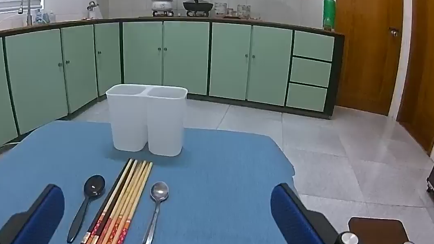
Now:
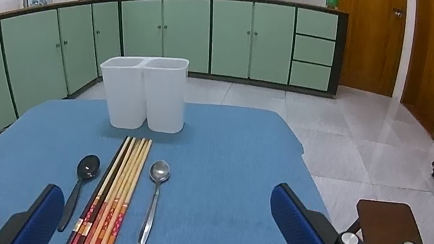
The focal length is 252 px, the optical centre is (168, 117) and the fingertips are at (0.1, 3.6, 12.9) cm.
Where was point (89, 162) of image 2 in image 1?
[95, 182]
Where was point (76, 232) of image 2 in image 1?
[84, 243]
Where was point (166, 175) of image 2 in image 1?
[165, 194]
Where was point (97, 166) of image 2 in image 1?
[103, 185]
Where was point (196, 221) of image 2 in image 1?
[193, 235]
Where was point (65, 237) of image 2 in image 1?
out of view
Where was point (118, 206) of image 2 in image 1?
[122, 221]
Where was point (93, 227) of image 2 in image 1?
[99, 239]
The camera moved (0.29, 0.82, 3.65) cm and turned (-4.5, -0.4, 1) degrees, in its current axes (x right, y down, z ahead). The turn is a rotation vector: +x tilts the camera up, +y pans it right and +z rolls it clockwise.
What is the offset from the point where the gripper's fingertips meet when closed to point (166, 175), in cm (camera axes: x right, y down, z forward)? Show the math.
Same point in image 1: (165, 194)
Lens distortion: small
Corrected for the turn = (165, 194) rotated by (4.5, 0.4, -1) degrees = (168, 173)
Shift in x = 168 - 166 = 2 px, too small to triangulate
Depth: about 33.7 cm
Right of the camera = (x - centre x) * depth / focal length = (166 - 168) * 33.7 / 252 = -0.3 cm
Down from the camera = (y - centre y) * depth / focal length = (175 - 117) * 33.7 / 252 = 7.8 cm
From the fingertips = (right, down, depth) - fingertips = (-0.3, 7.8, 33.7) - (0.1, 3.6, 12.9) = (-0.4, 4.2, 20.8) cm
Between the fingers? no
